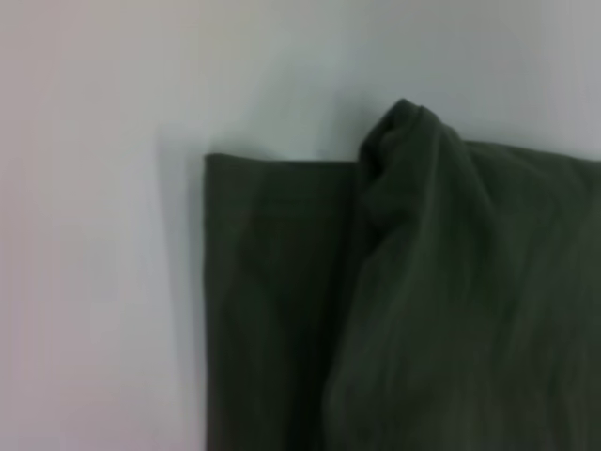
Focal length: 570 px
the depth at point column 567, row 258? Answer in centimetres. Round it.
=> Approx. 25 centimetres
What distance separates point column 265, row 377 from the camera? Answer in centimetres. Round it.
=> Approx. 18 centimetres
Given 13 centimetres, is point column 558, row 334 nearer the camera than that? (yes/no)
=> No
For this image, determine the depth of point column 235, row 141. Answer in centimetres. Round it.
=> Approx. 19 centimetres
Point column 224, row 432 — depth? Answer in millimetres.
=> Approx. 179 millimetres
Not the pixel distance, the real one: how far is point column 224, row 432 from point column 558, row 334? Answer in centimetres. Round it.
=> Approx. 15 centimetres
